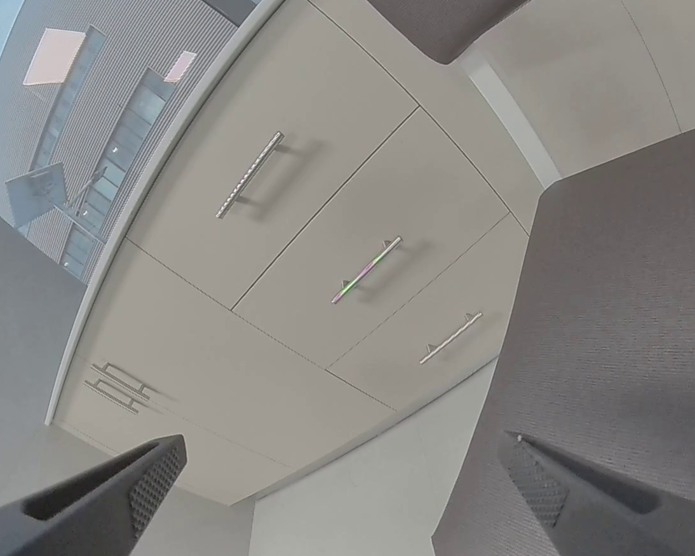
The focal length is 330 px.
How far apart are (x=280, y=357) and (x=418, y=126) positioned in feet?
1.543

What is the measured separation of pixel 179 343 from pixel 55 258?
1022 mm

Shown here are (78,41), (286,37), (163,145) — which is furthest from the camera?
(78,41)

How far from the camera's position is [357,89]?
1.281 feet

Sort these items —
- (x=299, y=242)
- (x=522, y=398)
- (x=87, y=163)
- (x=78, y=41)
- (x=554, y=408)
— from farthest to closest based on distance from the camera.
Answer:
(x=87, y=163) > (x=78, y=41) > (x=299, y=242) > (x=522, y=398) > (x=554, y=408)

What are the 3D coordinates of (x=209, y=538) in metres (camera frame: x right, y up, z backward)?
(-0.450, -0.865, -0.865)

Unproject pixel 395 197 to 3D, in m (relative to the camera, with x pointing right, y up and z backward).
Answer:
(0.070, 0.117, -0.471)

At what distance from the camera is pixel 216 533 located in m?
0.896

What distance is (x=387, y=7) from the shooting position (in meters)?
0.241

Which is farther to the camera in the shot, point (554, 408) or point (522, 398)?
point (522, 398)

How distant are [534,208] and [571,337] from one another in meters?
0.361

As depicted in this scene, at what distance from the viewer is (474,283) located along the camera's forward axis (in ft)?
1.834

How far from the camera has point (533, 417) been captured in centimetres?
18.4

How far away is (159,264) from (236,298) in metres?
0.144

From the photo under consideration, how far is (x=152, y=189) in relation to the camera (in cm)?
43.9

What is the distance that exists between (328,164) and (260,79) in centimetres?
14.6

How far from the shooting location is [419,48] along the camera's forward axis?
0.872 feet

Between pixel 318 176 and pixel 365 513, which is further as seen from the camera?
pixel 365 513

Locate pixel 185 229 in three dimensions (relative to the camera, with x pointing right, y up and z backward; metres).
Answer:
(-0.251, 0.076, -0.476)

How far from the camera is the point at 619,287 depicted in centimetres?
18.5

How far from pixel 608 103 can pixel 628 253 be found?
394 millimetres

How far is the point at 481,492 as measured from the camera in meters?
0.178

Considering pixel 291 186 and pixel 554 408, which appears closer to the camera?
pixel 554 408
